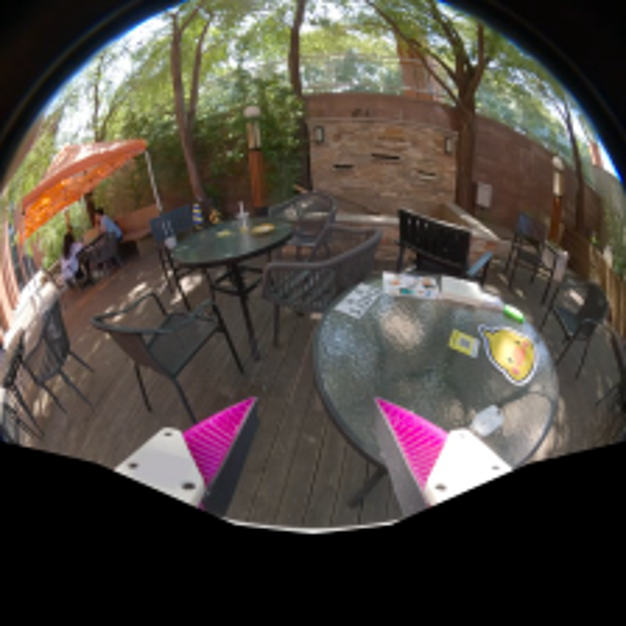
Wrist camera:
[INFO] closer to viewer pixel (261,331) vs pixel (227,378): Pixel (227,378)
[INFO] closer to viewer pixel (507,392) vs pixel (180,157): Pixel (507,392)
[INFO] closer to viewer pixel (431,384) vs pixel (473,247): Pixel (431,384)
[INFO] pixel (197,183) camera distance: 3.42 meters
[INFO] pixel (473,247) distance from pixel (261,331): 2.42 meters
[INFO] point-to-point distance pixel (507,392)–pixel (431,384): 0.22 meters
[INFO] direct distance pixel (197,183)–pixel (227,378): 3.61 meters
